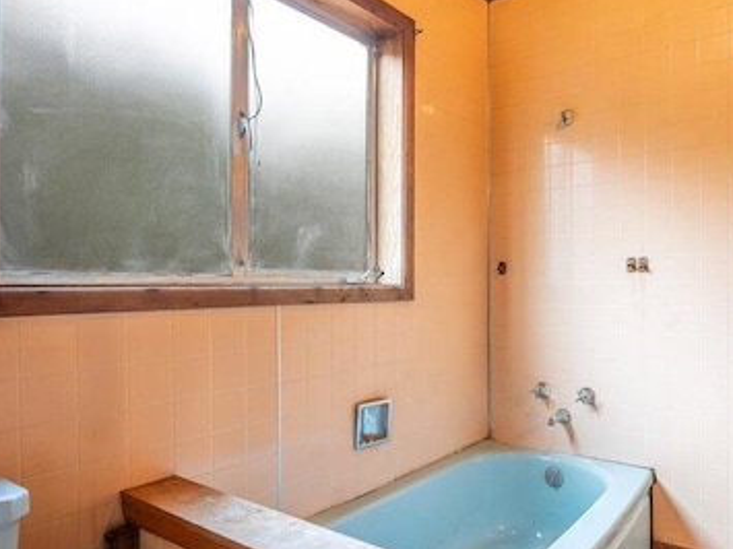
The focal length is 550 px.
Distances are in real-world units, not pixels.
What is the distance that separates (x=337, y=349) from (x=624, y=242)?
1221 millimetres

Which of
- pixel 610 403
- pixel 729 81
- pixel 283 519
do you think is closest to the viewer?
pixel 283 519

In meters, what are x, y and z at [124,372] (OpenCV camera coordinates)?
(-0.54, 0.23, 1.41)

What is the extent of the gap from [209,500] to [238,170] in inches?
35.6

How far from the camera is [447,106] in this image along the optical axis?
2.30 meters

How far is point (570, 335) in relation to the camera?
7.40ft

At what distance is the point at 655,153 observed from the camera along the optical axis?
6.55 ft

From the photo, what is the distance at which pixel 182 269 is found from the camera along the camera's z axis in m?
1.61

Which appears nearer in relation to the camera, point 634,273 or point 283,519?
point 283,519

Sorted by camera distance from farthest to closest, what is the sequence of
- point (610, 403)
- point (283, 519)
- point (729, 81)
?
point (610, 403), point (729, 81), point (283, 519)

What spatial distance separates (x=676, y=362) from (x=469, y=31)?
1687 millimetres

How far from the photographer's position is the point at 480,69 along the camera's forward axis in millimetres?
2481

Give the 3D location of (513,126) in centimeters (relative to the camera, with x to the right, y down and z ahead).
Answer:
(69, -68, 243)

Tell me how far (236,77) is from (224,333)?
0.76m

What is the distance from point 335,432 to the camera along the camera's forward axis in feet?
6.10

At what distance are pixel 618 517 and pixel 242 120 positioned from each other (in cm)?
174

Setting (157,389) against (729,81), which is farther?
(729,81)

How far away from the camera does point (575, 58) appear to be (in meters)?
2.23

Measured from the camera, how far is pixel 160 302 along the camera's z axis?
1455 millimetres

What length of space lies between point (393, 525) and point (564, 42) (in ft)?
6.79

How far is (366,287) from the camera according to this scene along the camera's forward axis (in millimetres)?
1950

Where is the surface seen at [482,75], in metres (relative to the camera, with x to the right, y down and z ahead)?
(0.55, -0.93, 2.49)

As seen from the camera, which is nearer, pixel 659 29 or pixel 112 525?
pixel 112 525
